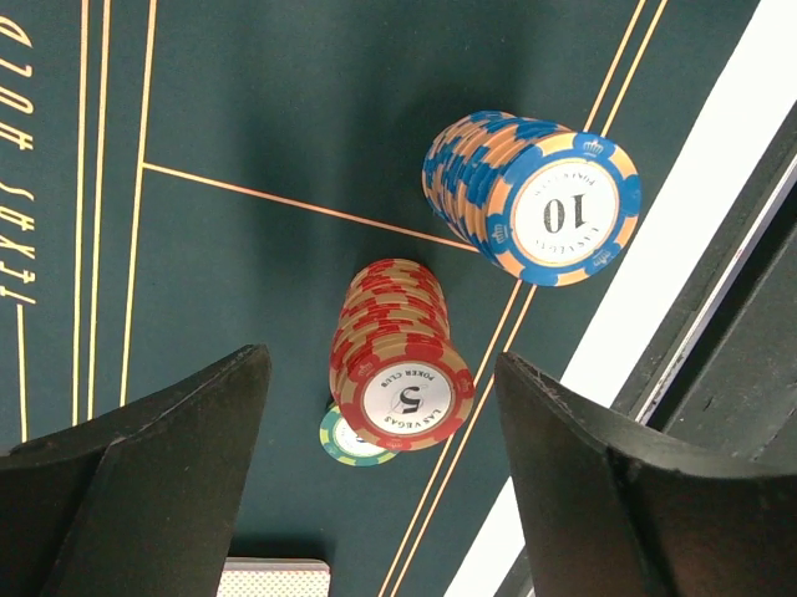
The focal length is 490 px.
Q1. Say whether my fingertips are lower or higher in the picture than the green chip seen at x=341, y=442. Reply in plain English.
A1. The fingertips are higher in the picture.

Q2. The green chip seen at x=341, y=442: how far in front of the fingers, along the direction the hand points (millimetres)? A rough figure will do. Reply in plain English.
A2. Roughly 9 millimeters ahead of the tips.

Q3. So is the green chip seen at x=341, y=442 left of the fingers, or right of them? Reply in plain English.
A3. The answer is left.

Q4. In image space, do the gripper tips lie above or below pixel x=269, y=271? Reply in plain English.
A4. In the picture, the gripper tips are below pixel x=269, y=271.

